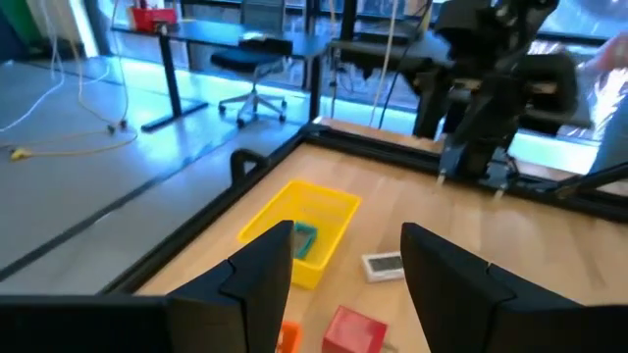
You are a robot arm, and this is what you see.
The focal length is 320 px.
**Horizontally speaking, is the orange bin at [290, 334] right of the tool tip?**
no

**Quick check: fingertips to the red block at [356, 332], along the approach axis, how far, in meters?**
0.152 meters ahead.

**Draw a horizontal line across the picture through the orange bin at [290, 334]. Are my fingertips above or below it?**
The fingertips appear above the orange bin at [290, 334] in the picture.

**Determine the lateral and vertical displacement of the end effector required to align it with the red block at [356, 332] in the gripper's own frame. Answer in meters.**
Move the gripper 0.030 meters to the right and 0.200 meters down.

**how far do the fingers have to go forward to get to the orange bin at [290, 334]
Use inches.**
Looks like 4.9 inches.

